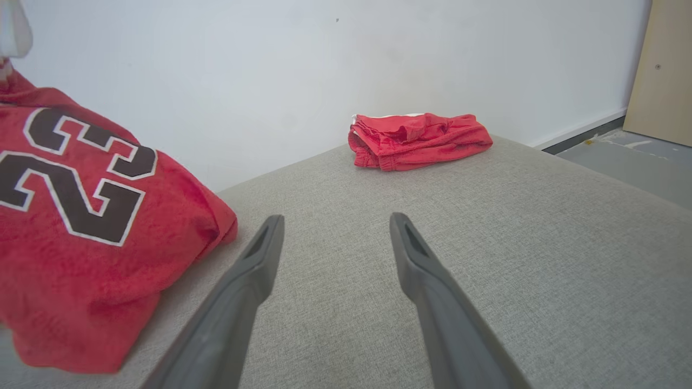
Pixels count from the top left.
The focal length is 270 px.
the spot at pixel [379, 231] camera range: 25.4 cm
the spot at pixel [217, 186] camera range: 62.9 cm
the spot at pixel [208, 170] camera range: 61.2 cm
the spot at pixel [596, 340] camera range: 14.6 cm
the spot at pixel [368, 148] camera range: 35.3 cm
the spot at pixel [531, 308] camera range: 16.9 cm
